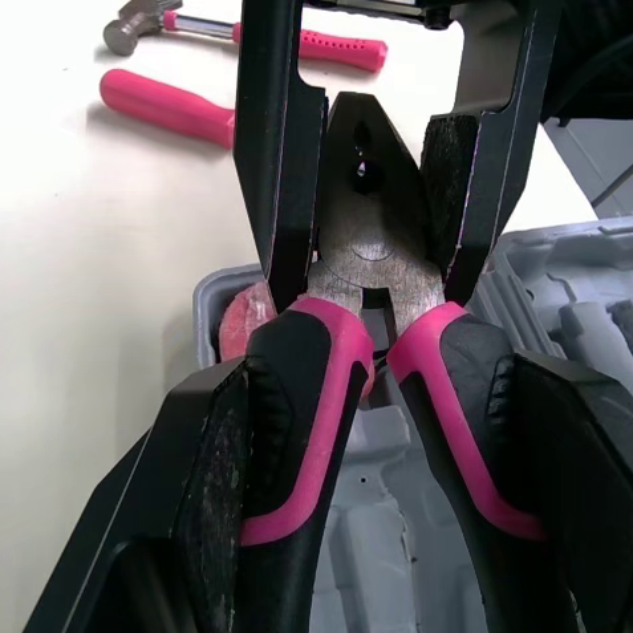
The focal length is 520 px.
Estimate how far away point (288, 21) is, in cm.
8.7
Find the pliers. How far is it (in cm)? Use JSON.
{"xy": [450, 358], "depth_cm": 8.5}
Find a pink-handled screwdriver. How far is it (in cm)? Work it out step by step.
Position in the image: (142, 98)
Edge pixels: (162, 126), (176, 87)
Size in pixels = √((176 − 162)² + (126 − 87)²) = 41 px
True size ≈ 2.2 cm
Distance from the camera = focal length × true size / size in pixels = 520 × 2.2 / 41 = 27.9 cm
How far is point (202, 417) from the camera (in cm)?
7.0
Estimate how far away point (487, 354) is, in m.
0.086
